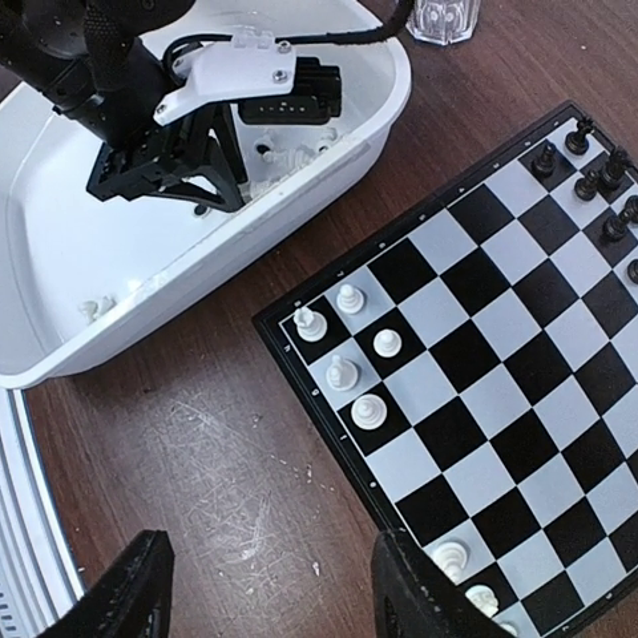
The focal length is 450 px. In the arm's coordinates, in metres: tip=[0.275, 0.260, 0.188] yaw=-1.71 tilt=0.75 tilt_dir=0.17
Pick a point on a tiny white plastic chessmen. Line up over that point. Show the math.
Tiny white plastic chessmen: at (342, 375)
Going straight down, the gripper lands at: (349, 489)
Error right in the picture ~ -0.001 m
Error up in the picture ~ 0.065 m
Picture right, in the arm's axes = (cos(yaw), sin(yaw)) = (cos(-1.71), sin(-1.71)) = (-0.139, -0.990)
Picture up, in the arm's axes = (-sin(yaw), cos(yaw)) = (0.990, -0.139)
Move = error right * picture right + error up * picture up = -0.001 * (-0.139, -0.990) + 0.065 * (0.990, -0.139) = (0.064, -0.008) m
New position = tip + move = (0.275, 0.260) + (0.064, -0.008) = (0.339, 0.252) m
Length of the move = sqrt(0.064**2 + (-0.008)**2) = 0.064 m
Lined up already (within 0.02 m)? 0.064 >= 0.02, so no
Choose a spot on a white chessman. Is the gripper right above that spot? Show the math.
White chessman: at (313, 326)
Going straight down, the gripper lands at: (349, 489)
Error right in the picture ~ -0.015 m
Error up in the picture ~ 0.094 m
Picture right, in the arm's axes = (cos(yaw), sin(yaw)) = (cos(-1.71), sin(-1.71)) = (-0.139, -0.990)
Picture up, in the arm's axes = (-sin(yaw), cos(yaw)) = (0.990, -0.139)
Move = error right * picture right + error up * picture up = -0.015 * (-0.139, -0.990) + 0.094 * (0.990, -0.139) = (0.095, 0.002) m
New position = tip + move = (0.275, 0.260) + (0.095, 0.002) = (0.370, 0.262) m
Length of the move = sqrt(0.095**2 + 0.002**2) = 0.095 m
Lined up (within 0.02 m)? 0.095 >= 0.02, so no
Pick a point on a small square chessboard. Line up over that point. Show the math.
Small square chessboard: at (528, 444)
Going straight down, the gripper lands at: (349, 489)
Error right in the picture ~ 0.104 m
Error up in the picture ~ 0.017 m
Picture right, in the arm's axes = (cos(yaw), sin(yaw)) = (cos(-1.71), sin(-1.71)) = (-0.139, -0.990)
Picture up, in the arm's axes = (-sin(yaw), cos(yaw)) = (0.990, -0.139)
Move = error right * picture right + error up * picture up = 0.104 * (-0.139, -0.990) + 0.017 * (0.990, -0.139) = (0.002, -0.105) m
New position = tip + move = (0.275, 0.260) + (0.002, -0.105) = (0.277, 0.155) m
Length of the move = sqrt(0.002**2 + (-0.105)**2) = 0.105 m
Lined up already (within 0.02 m)? 0.105 >= 0.02, so no
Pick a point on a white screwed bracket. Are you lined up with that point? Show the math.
White screwed bracket: at (245, 67)
Going straight down, the gripper lands at: (349, 489)
Error right in the picture ~ -0.022 m
Error up in the picture ~ 0.201 m
Picture right, in the arm's axes = (cos(yaw), sin(yaw)) = (cos(-1.71), sin(-1.71)) = (-0.139, -0.990)
Picture up, in the arm's axes = (-sin(yaw), cos(yaw)) = (0.990, -0.139)
Move = error right * picture right + error up * picture up = -0.022 * (-0.139, -0.990) + 0.201 * (0.990, -0.139) = (0.202, -0.006) m
New position = tip + move = (0.275, 0.260) + (0.202, -0.006) = (0.477, 0.254) m
Length of the move = sqrt(0.202**2 + (-0.006)**2) = 0.202 m
Lined up (within 0.02 m)? 0.202 >= 0.02, so no
